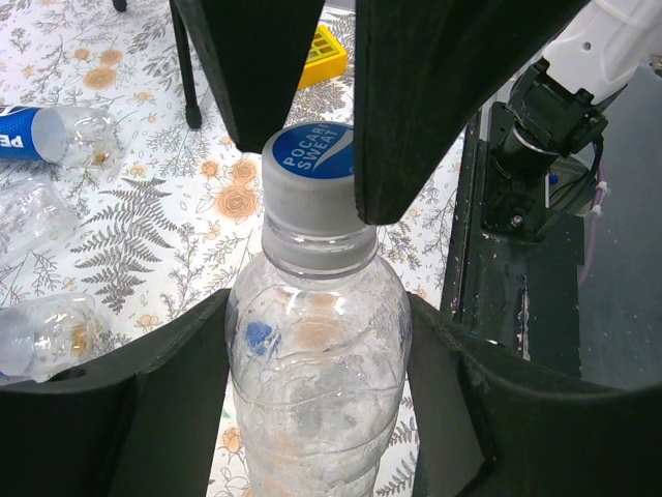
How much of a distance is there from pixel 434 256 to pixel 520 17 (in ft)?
1.247

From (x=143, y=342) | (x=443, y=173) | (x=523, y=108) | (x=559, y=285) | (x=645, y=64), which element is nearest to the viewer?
(x=143, y=342)

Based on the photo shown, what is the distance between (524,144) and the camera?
0.430 m

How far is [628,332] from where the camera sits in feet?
1.334

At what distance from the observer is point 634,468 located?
0.042 meters

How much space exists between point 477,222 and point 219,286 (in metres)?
0.288

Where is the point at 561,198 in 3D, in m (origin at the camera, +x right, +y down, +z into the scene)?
(0.282, -0.064, 0.476)

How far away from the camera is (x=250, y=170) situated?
0.465 metres

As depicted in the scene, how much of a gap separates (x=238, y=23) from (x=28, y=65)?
0.603 metres

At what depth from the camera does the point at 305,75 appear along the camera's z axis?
512mm

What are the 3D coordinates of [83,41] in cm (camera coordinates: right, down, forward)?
(-32.5, -28.5, 54.4)

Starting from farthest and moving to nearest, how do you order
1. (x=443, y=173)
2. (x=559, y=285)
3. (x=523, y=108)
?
(x=443, y=173) > (x=559, y=285) > (x=523, y=108)

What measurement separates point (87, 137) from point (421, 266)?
0.376 metres

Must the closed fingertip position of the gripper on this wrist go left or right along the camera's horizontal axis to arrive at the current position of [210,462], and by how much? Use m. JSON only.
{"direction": "left", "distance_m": 0.032}

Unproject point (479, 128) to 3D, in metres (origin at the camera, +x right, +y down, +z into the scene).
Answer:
(0.201, -0.158, 0.519)

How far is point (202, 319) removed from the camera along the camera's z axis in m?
0.113

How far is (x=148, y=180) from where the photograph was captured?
17.71 inches

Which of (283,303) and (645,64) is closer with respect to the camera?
(283,303)

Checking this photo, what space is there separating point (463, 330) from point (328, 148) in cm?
5.8

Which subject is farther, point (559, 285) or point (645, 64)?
point (645, 64)

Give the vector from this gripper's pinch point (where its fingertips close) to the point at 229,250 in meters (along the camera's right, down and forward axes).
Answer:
(-0.095, -0.020, 0.268)

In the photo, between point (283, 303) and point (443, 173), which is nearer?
point (283, 303)

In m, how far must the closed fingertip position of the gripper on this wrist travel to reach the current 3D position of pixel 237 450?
0.248

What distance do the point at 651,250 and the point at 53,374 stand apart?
0.627m

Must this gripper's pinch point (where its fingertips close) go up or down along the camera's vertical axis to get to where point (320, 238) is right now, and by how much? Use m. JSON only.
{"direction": "up", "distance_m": 0.021}

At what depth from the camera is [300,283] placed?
10.7 cm

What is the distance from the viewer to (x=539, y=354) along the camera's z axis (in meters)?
0.389
